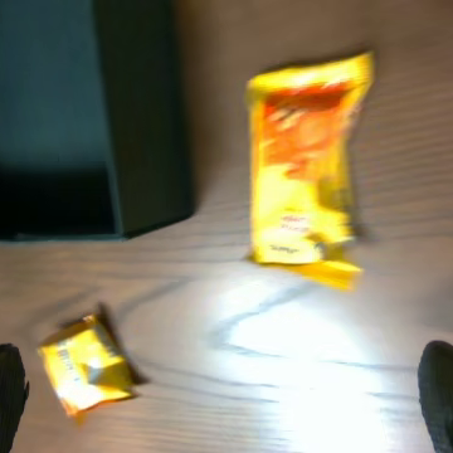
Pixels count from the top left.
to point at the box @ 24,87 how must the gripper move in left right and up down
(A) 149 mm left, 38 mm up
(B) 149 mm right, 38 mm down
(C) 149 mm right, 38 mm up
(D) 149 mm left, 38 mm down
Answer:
A
